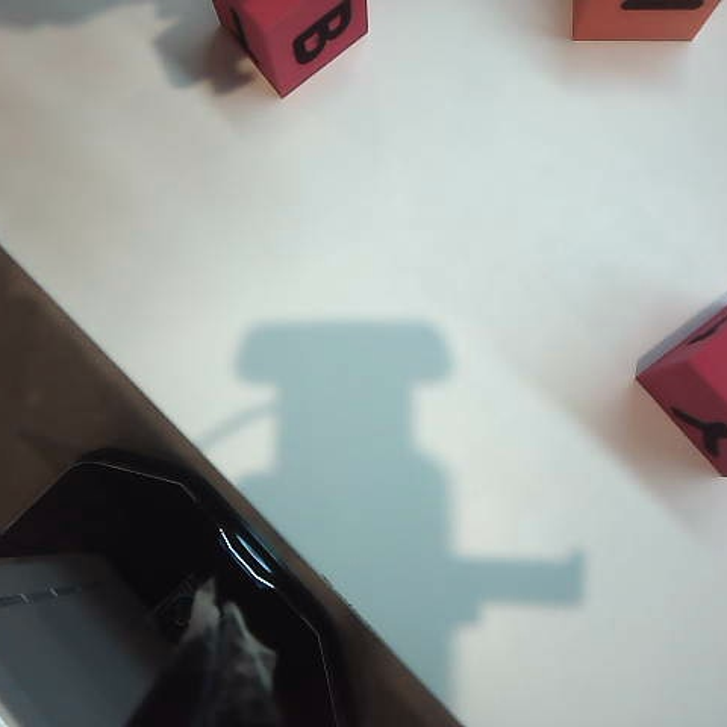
Should an alarm that triggers when the red block at [705, 382] is left of the gripper in the camera view stay silent?
Answer:
yes
A puck slides from the red block at [705, 382] horizontally toward the right border of the image. Will it go over the image's central vertical line?
Answer:
no
From the camera's view, which side of the gripper, left or right, is opposite the side the orange block at [671, 26] is on?
Answer:
left
To slide the orange block at [671, 26] to the horizontal centre of the photo, which way should it move, left or right?
Answer:
left
